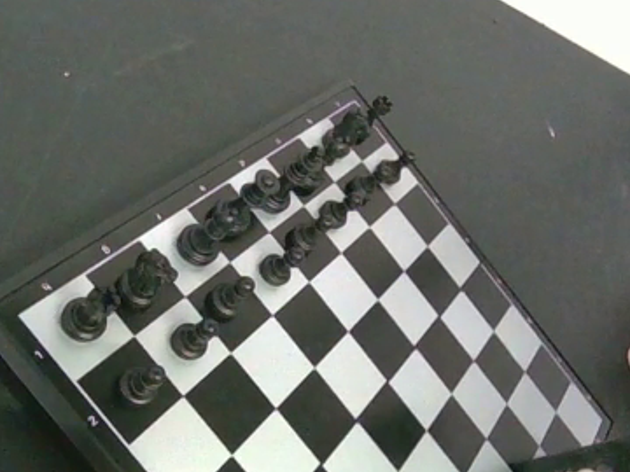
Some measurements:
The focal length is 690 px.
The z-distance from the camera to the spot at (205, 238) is 30.3 centimeters.
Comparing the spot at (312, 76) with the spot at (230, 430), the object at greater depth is the spot at (312, 76).
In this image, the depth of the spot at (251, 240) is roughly 33.2 centimeters.
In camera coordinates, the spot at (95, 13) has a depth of 36.2 centimeters.
